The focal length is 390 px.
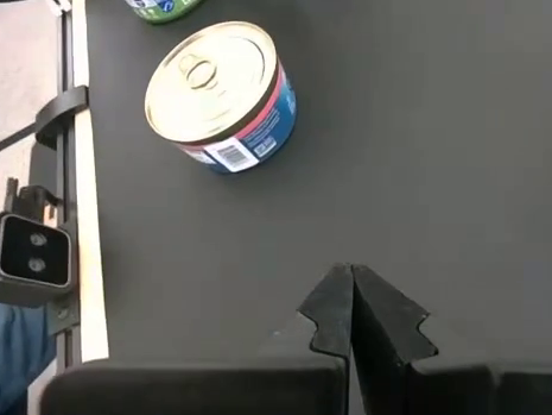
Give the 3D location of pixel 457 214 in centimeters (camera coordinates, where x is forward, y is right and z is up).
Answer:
(18.3, 9.0, -0.4)

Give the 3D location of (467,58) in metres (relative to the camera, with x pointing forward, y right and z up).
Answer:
(0.215, 0.112, 0.087)

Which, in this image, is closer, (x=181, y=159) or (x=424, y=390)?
(x=424, y=390)

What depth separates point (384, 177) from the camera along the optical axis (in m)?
0.207

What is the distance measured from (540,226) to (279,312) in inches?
5.24

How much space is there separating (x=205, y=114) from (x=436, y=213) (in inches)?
5.32

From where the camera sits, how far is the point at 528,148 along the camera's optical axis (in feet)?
0.593

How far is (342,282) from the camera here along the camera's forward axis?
8.9cm

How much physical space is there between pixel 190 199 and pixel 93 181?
9.5 cm

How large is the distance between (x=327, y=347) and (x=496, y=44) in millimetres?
225

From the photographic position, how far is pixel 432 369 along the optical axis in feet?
0.168

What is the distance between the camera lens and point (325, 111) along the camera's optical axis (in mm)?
241

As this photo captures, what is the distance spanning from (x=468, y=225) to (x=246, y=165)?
0.131 m

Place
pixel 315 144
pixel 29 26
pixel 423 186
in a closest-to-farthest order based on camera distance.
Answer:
pixel 423 186
pixel 315 144
pixel 29 26

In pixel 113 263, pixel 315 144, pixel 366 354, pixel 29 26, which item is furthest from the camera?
pixel 29 26

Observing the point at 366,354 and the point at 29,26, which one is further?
the point at 29,26

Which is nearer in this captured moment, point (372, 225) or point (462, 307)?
point (462, 307)

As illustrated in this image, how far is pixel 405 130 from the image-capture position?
213 millimetres

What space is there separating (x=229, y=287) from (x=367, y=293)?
0.481 ft

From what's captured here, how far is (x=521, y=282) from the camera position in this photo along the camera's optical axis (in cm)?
15.9

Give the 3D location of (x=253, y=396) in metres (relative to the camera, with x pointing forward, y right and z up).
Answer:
(0.034, -0.002, -0.017)

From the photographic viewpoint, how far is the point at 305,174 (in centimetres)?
22.9

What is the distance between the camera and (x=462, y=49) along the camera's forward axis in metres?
0.219
